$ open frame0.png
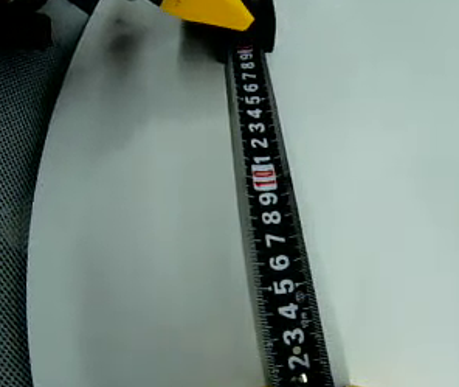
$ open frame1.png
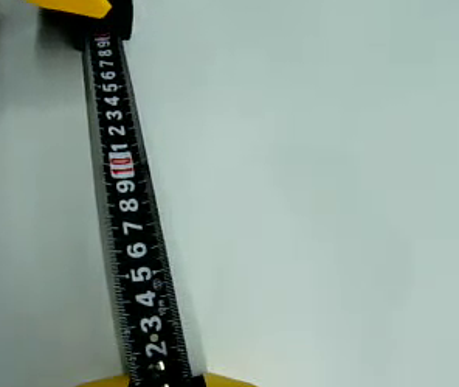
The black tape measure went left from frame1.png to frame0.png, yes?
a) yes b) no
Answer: b
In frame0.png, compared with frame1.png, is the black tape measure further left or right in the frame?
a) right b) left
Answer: a
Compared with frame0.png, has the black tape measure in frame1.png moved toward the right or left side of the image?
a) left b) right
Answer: a
